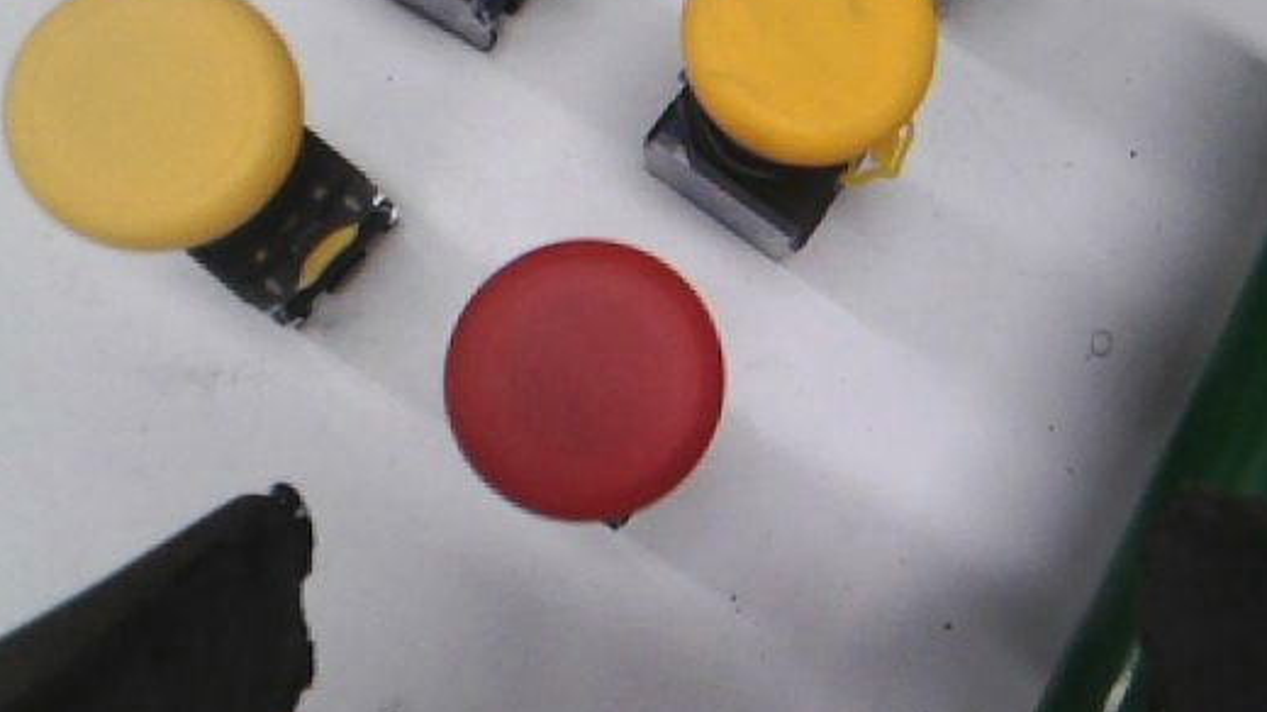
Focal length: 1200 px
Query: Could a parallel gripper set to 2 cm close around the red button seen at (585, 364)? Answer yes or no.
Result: no
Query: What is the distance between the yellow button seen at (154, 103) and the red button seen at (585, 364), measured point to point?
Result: roughly 6.7 cm
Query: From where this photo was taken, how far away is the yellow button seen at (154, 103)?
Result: roughly 16.2 cm
